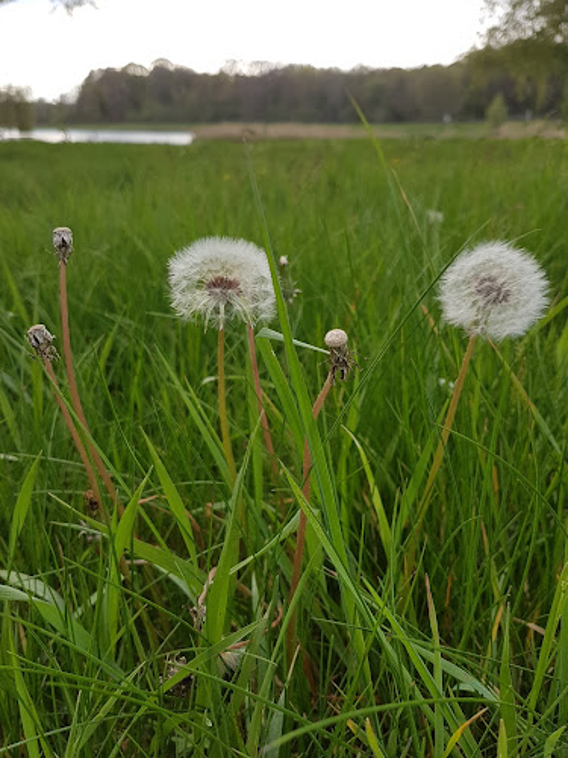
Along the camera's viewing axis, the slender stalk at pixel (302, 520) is 13 inches out.
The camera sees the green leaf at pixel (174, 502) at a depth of 13 inches.
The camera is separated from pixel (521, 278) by 15 inches.
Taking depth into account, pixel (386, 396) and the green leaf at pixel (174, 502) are 7 inches apart.
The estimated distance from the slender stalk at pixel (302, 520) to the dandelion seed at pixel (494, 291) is 5 inches.
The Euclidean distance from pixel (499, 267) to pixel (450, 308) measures 1 inch.
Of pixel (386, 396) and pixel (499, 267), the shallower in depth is pixel (499, 267).
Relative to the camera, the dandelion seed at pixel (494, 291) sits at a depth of 15 inches.
